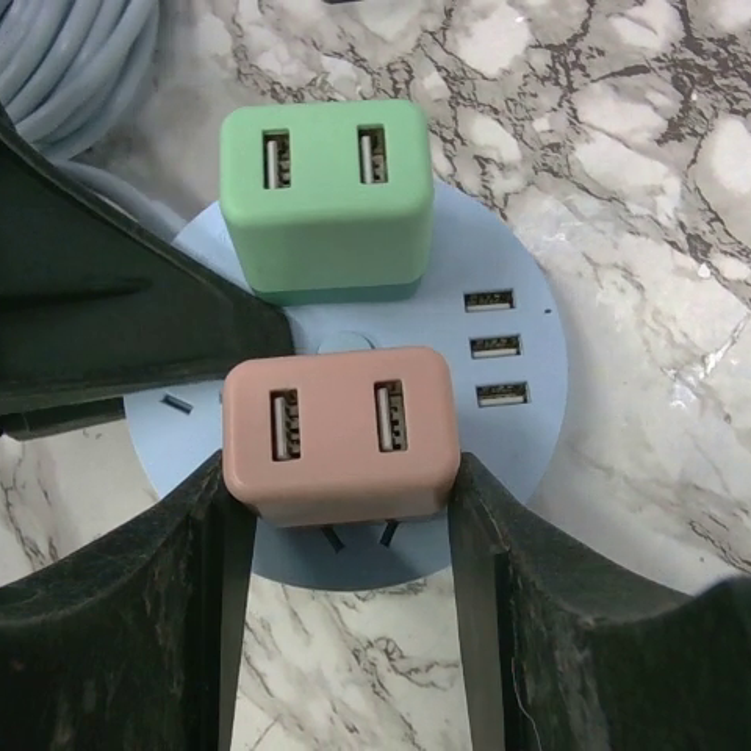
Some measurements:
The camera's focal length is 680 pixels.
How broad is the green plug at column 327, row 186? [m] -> 0.039 metres.
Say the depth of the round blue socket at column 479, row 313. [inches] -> 6.7 inches.
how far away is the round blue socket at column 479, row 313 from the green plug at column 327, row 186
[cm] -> 6.0 centimetres.
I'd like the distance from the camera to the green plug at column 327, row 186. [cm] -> 12.6 centimetres.
